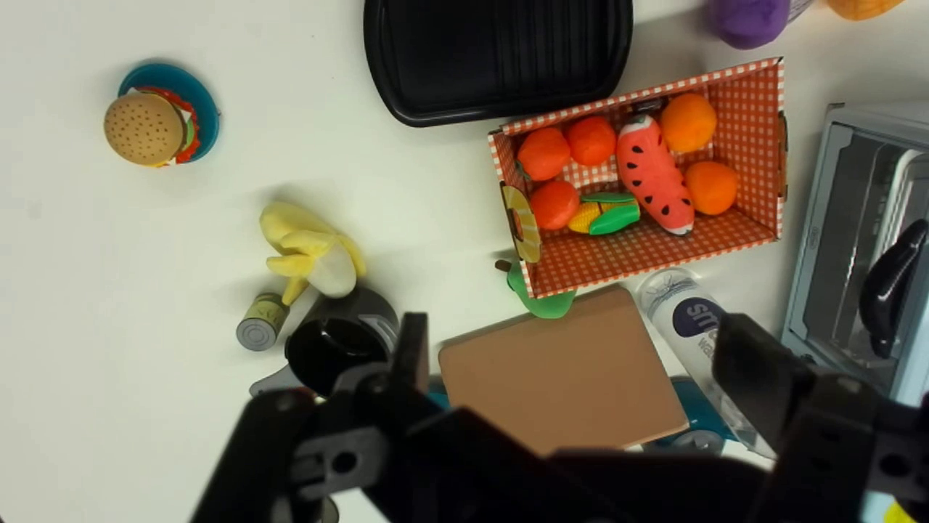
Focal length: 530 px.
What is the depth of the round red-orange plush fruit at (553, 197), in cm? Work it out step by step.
Physical span ≈ 5.1 cm
Edge pixels: (547, 182), (564, 226)
Span in the image = √((564 - 547)² + (226 - 182)²) = 47 px
Distance from the camera = focal length × physical span / span in the image = 530 × 5.1 / 47 = 57.5 cm
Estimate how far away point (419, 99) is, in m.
0.549
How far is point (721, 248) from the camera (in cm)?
54.7
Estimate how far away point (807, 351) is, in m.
0.648
